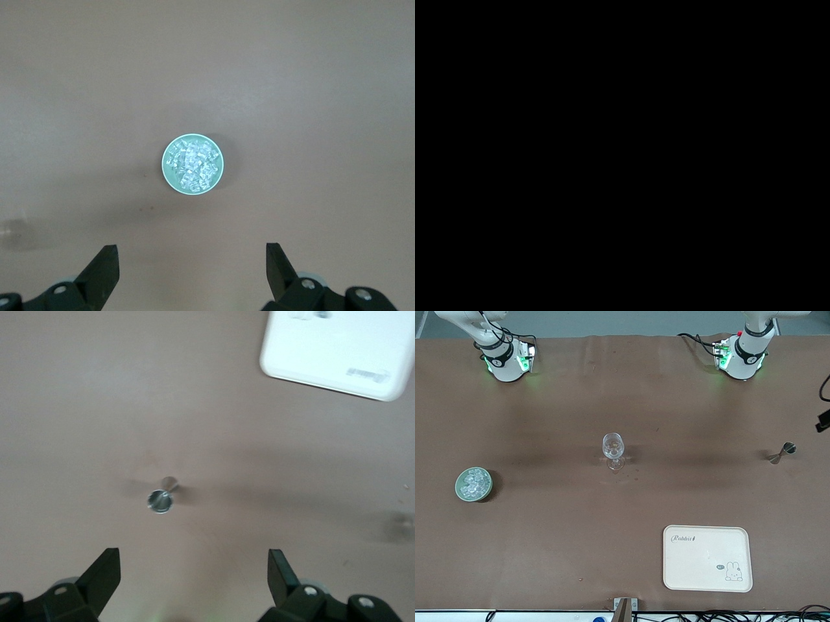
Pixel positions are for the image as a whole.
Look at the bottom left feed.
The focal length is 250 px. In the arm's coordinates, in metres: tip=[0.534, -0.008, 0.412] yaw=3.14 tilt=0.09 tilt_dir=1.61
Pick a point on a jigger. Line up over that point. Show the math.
Jigger: pixel (160, 497)
Going straight down, the gripper lands at: (204, 465)
Gap right in the image ≈ -0.083 m
Gap up in the image ≈ -0.048 m
Image right, in the arm's axes = (cos(yaw), sin(yaw)) = (cos(3.14), sin(3.14)) = (-1.000, 0.002)
Image up, in the arm's axes = (-sin(yaw), cos(yaw)) = (-0.002, -1.000)
Move = gap right × image right + gap up × image up = -0.083 × (-1.000, 0.002) + (-0.048) × (-0.002, -1.000) = (0.083, 0.048) m
Goal = tip + move = (0.534, -0.008) + (0.083, 0.048) = (0.617, 0.040) m
Length of the move = √(0.083² + 0.048²) = 0.096 m
Lined up to begin with (within 0.02 m)? 0.096 ≥ 0.02, so no
